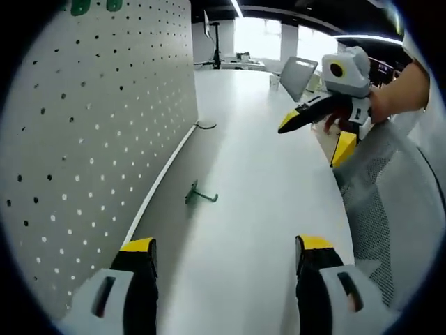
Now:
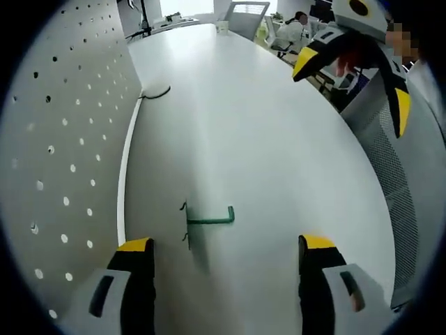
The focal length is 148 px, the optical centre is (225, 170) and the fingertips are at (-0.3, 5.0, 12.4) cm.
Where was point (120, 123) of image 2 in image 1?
[172, 137]
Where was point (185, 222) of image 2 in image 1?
[191, 192]
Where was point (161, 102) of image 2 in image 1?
[207, 134]
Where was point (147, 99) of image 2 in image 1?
[199, 128]
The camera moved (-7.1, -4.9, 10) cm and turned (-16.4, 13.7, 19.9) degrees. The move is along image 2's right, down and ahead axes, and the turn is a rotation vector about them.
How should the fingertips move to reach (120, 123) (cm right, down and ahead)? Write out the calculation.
In image 1: (172, 137)
Lens distortion: too large to triangulate
Depth ~ 14.7 cm
Right of the camera ~ -13.3 cm
Down from the camera ~ -6.0 cm
From the fingertips = (right, down, depth) - fingertips = (-13.3, -6.0, 14.7) - (-0.3, 5.0, 12.4) = (-13.0, -11.0, 2.3) cm
Would the fingertips close on that exact spot? no
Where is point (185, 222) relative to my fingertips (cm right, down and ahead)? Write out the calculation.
In image 1: (191, 192)
Lens distortion: small
Without the rotation = (191, 192) rotated by (16.4, -13.7, -19.9) degrees = (155, 168)
Disparity in y = 168 - 222 = -54 px
Pixels from centre = 168 - 170 = -2 px
Depth = (focal length * move down - pixels from centre * move ahead) / disparity = (148 * (-4.9) - (-2) * 10) / (-54) = (-725.2 - (-20)) / (-54) = -705.2 / (-54) = 13.1 cm
Right of the camera ~ -3.7 cm
Down from the camera ~ 4.9 cm
From the fingertips = (right, down, depth) - fingertips = (-3.7, 4.9, 13.1) - (-0.3, 5.0, 12.4) = (-3.4, -0.1, 0.7) cm
Would the fingertips close on that exact spot? maybe
